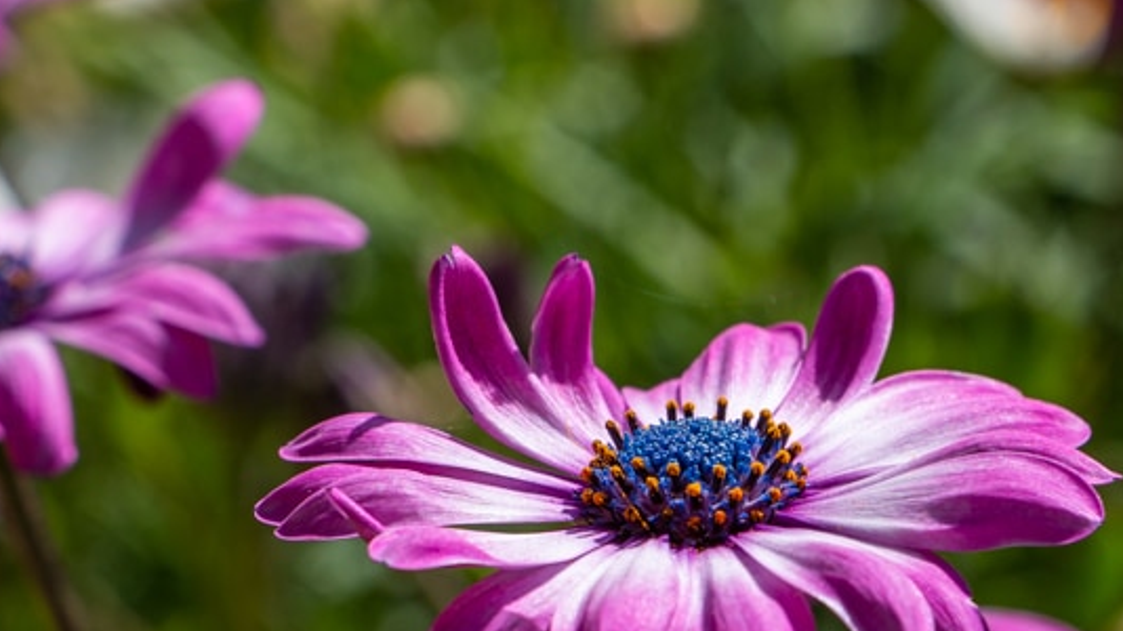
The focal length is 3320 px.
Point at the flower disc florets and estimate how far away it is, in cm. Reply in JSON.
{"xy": [690, 476], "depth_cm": 24.3}
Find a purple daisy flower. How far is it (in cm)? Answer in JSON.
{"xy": [692, 503], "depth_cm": 24.0}
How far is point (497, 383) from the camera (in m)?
0.250
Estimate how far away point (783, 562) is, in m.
0.232
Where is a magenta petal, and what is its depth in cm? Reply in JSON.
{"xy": [962, 503], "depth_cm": 23.2}
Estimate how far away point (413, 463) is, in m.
0.240
